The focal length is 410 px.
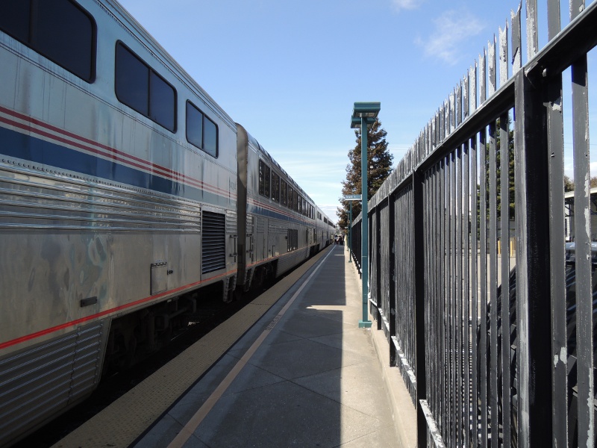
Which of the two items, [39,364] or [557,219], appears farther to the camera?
[39,364]

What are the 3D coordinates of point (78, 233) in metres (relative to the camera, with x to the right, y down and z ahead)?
(-1.72, 0.07, 3.21)

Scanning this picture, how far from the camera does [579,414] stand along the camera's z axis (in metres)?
1.11

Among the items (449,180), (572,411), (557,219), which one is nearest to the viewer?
(557,219)

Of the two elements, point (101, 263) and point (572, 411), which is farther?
point (101, 263)

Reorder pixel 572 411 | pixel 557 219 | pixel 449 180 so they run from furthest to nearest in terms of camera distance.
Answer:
pixel 449 180
pixel 572 411
pixel 557 219

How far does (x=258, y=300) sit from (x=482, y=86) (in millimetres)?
8133

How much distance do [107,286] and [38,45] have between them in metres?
1.93

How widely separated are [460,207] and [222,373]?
3.58 m

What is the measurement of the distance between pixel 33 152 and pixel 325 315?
19.6 feet

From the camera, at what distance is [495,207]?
1670mm

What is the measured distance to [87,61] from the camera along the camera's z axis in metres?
3.45

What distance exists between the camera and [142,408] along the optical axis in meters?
3.85

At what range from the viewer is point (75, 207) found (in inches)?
125

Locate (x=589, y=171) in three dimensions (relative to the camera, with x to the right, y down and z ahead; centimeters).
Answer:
(78, -14, 110)

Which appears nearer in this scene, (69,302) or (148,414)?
(69,302)

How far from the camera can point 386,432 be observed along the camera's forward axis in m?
3.42

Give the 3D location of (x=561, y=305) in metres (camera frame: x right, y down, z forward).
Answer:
(0.78, 0.24, 1.22)

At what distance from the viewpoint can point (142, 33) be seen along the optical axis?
4.38m

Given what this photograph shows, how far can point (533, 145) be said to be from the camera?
4.28 feet

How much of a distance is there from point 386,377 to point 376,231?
115 inches

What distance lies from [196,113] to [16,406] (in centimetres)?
416

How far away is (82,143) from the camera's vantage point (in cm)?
329
